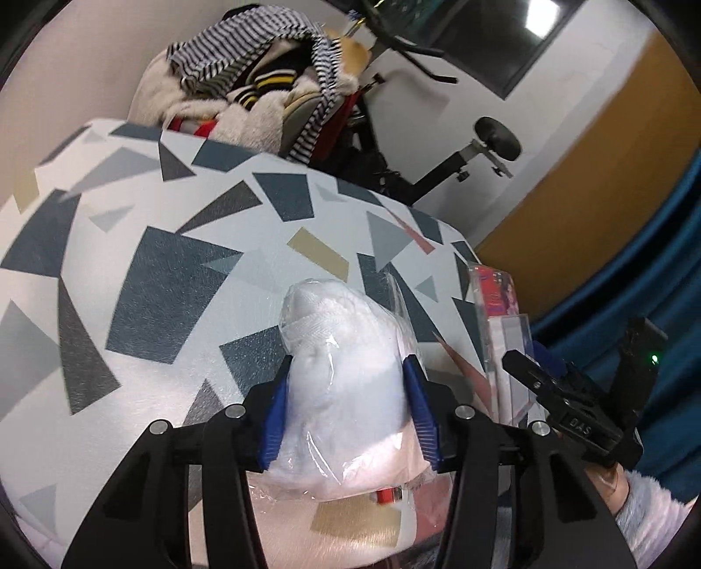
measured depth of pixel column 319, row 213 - 39.9 centimeters
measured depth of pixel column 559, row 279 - 58.7 centimeters
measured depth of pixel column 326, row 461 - 9.6 centimeters
